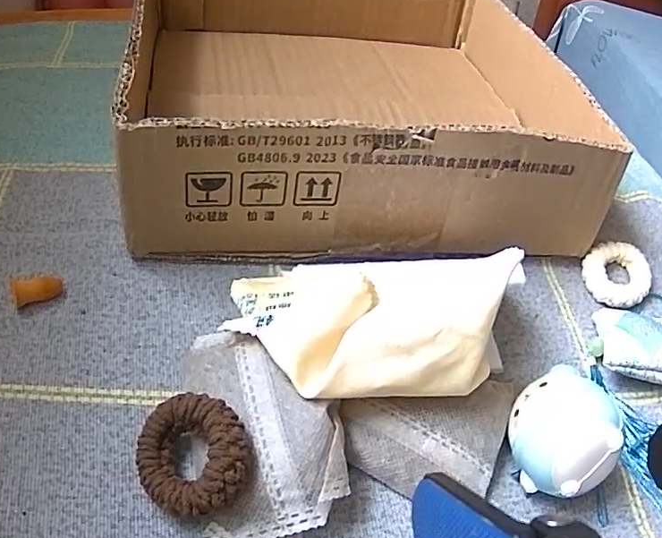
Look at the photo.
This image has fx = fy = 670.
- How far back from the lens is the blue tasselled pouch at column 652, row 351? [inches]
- Looks like 11.6 in.
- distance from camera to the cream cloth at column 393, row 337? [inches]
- 9.2 in or so.
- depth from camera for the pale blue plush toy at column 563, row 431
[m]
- The camera is 0.234 m from the pale blue plush toy at column 563, row 431.
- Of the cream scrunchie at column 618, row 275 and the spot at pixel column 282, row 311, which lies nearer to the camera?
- That's the spot at pixel column 282, row 311.
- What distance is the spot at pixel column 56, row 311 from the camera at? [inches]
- It's roughly 11.0 in from the lens.
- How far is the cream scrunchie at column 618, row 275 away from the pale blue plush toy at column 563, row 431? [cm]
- 16.6 cm or so.
